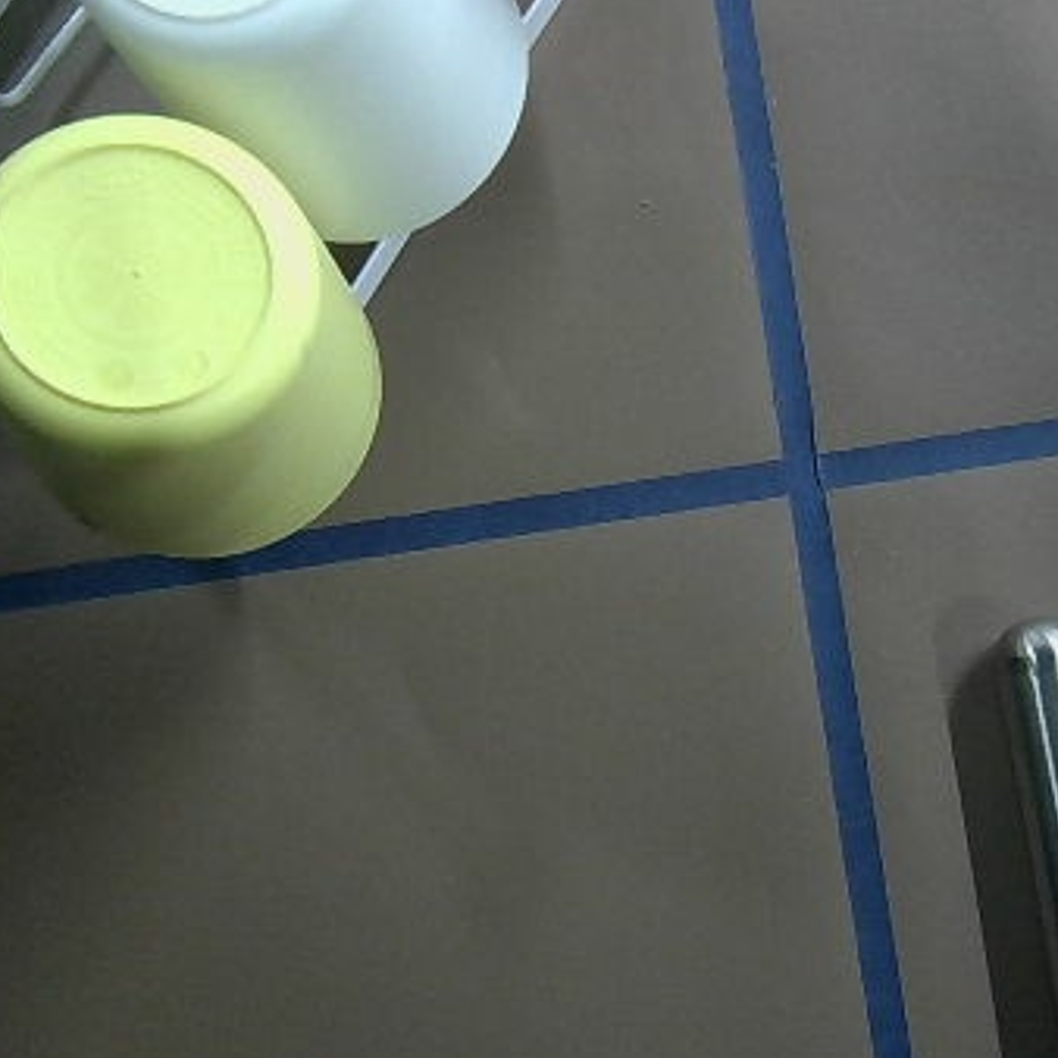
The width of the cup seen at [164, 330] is 6 cm.
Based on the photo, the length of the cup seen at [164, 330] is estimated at 9 cm.
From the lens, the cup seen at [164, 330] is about 23 cm away.
